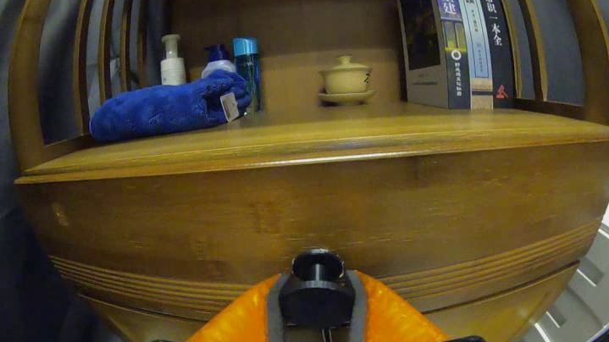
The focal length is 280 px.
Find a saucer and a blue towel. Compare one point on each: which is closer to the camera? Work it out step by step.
Saucer: pixel (340, 98), depth ~ 40.9 cm
Blue towel: pixel (163, 109), depth ~ 24.5 cm
Compare the depths: 24.5 < 40.9
Closer to the camera: blue towel
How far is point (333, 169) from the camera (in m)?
0.142
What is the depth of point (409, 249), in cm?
15.6
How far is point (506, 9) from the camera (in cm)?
24.8
